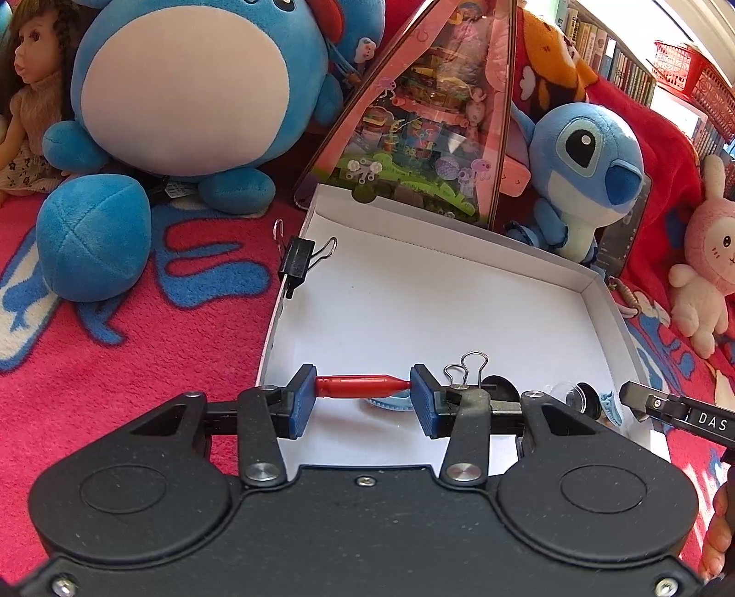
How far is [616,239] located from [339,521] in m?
0.49

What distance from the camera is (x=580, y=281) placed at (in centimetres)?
31.4

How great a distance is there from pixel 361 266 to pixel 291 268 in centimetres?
7.7

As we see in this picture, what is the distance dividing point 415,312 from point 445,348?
0.03 metres

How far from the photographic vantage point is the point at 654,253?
0.40 m

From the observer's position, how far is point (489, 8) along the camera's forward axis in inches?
6.45

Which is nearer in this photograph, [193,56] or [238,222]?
[193,56]

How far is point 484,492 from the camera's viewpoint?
54 mm

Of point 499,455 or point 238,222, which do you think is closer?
point 499,455

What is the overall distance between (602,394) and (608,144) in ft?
0.71

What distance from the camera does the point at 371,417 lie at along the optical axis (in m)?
0.17

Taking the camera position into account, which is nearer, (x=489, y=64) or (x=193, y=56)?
(x=193, y=56)

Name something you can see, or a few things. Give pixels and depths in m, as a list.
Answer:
- white box [593,287]: 0.310 m

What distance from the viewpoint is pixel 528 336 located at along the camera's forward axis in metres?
0.26

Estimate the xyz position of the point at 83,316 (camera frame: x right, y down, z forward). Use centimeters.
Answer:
(-16.8, 1.6, 15.4)

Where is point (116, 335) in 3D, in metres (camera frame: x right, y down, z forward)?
(-0.140, 0.026, 0.155)

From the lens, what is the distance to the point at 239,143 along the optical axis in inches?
8.28

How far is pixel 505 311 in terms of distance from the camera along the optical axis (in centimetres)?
26.9
